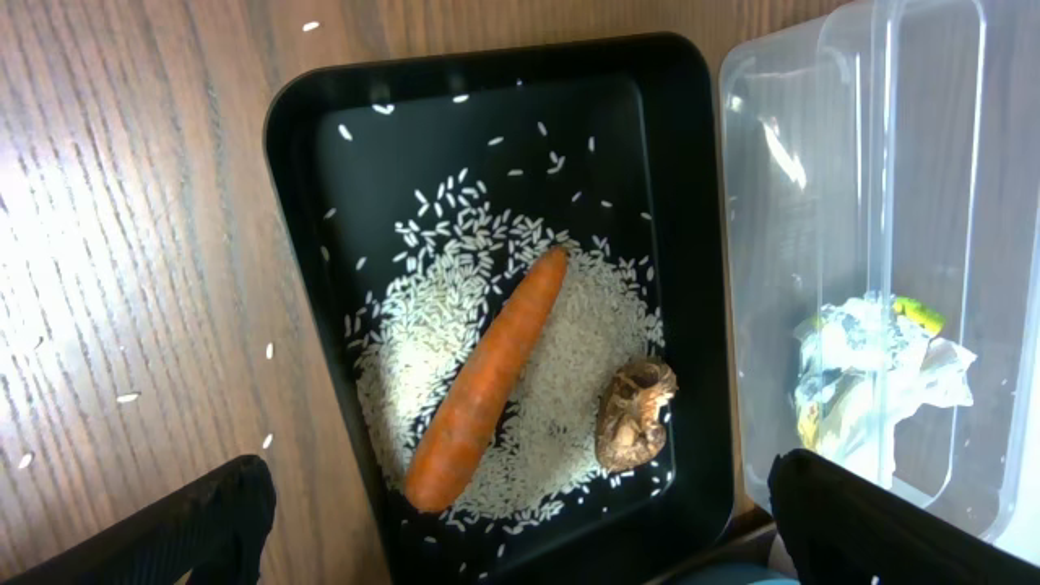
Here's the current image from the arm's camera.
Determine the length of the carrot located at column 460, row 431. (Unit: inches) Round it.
About 5 inches, I think.
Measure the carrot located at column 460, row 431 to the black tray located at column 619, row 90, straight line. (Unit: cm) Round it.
Somewhere around 18 centimetres.
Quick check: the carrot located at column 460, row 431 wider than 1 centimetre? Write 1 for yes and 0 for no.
1
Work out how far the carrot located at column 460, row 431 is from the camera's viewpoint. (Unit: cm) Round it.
The camera is 23 centimetres from the carrot located at column 460, row 431.
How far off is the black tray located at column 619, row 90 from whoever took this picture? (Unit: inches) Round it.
Somewhere near 10 inches.
